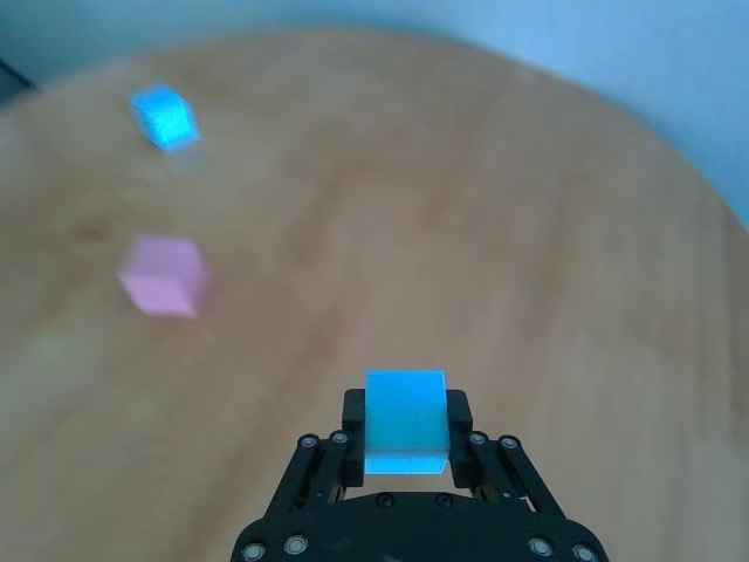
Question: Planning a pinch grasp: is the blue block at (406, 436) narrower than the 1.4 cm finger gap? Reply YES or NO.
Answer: NO.

